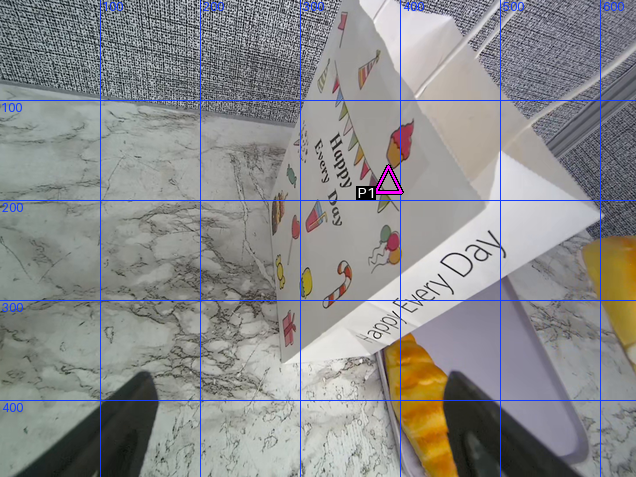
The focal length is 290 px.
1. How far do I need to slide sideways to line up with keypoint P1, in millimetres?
right: 52
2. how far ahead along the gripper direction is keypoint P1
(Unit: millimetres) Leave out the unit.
92
